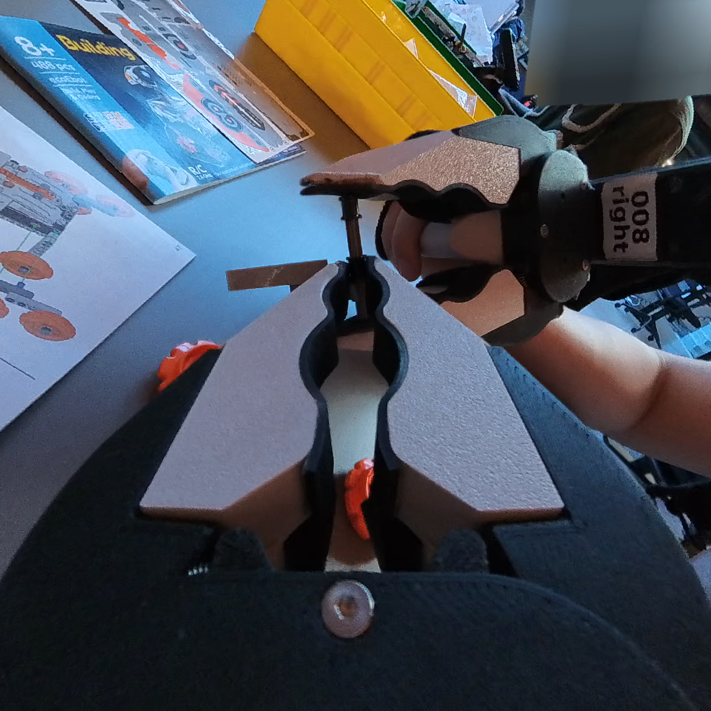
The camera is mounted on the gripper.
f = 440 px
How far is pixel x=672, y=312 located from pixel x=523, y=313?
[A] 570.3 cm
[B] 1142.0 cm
[A]
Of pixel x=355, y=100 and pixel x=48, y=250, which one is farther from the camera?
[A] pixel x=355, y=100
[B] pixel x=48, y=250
[A]
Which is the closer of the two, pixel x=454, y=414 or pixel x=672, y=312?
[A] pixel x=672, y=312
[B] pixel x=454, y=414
[B]
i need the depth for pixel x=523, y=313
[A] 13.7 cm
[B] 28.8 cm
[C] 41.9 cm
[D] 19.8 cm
[D]
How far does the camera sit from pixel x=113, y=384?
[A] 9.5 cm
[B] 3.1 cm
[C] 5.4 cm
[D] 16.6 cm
[D]
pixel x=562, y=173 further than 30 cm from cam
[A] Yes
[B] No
[B]
